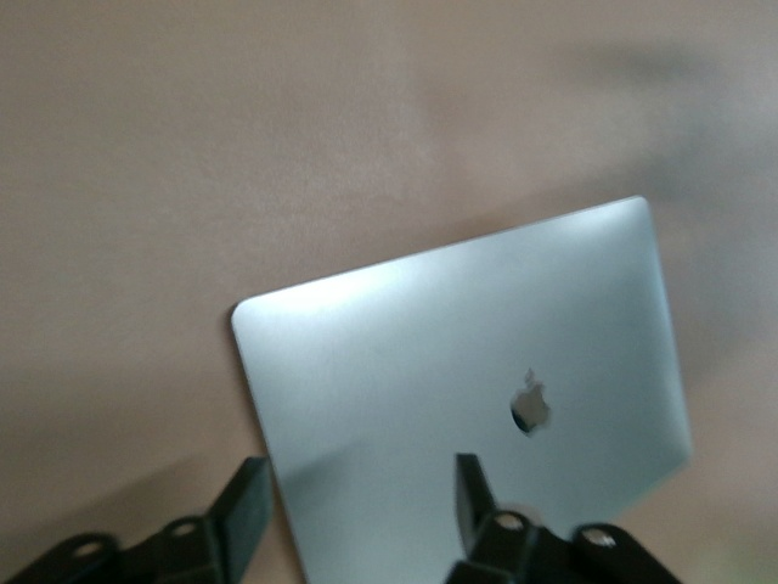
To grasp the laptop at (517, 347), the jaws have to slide right.
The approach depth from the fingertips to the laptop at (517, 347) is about 127 mm.
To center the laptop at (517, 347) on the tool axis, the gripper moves 86 mm to the right and 21 mm up.
